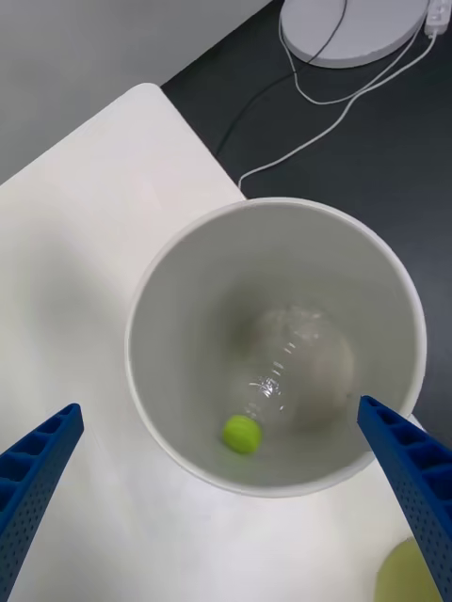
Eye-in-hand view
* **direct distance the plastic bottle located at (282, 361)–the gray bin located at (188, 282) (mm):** 191
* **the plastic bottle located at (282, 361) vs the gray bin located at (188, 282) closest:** gray bin
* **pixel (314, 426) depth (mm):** 421
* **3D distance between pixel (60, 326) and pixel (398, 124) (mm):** 1394
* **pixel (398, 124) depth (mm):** 1364
